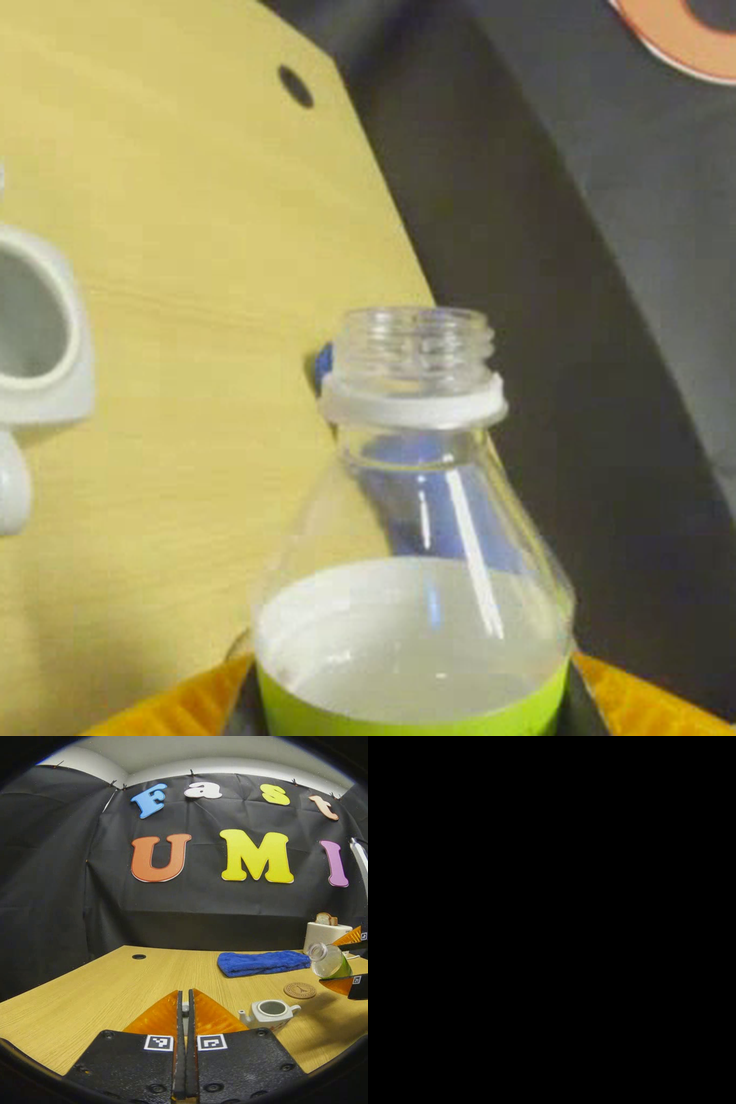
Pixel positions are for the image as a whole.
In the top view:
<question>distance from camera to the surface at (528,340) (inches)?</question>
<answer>It's about 25.9 inches away.</answer>
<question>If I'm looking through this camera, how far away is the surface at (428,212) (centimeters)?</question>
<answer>That's 74.8 centimeters.</answer>
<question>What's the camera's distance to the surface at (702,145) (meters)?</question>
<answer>It's roughly 0.603 meters from the lens.</answer>
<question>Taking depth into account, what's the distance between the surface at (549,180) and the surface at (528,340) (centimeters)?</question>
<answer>Somewhere around 19.4 centimeters.</answer>
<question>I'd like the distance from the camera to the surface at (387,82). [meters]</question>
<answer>The depth is 0.826 meters.</answer>
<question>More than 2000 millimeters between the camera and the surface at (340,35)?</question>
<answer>No.</answer>
